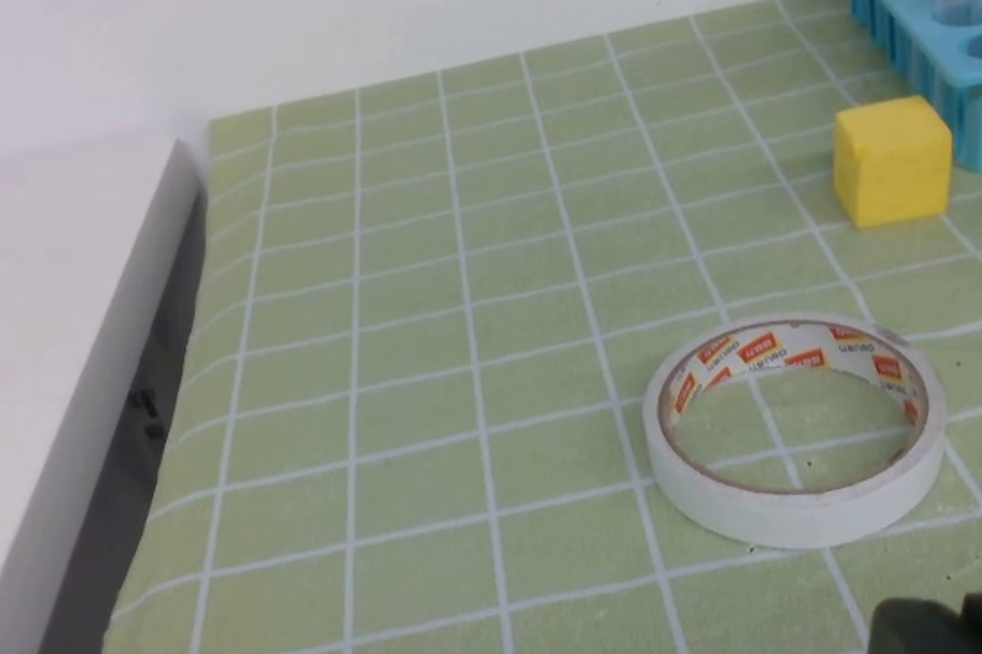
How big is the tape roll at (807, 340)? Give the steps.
Physical span ≈ 9.3 cm
Edge pixels: (644, 430), (943, 430)
Span in pixels = 943 - 644 = 299 px
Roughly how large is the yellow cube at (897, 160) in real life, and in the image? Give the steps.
Physical span ≈ 4.9 cm
Edge pixels: (833, 171), (952, 151)
Span in pixels = √((952 - 833)² + (171 - 151)²) = 121 px
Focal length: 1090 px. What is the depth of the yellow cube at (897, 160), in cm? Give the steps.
Distance = focal length · physical span / span in pixels = 1090 · 4.9 / 121 = 44.1 cm
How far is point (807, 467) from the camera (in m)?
0.363
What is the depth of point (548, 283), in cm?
47.5
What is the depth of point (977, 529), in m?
0.330
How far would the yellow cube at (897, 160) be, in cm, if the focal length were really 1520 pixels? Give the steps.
Distance = focal length · physical span / span in pixels = 1520 · 4.9 / 121 = 61.6 cm
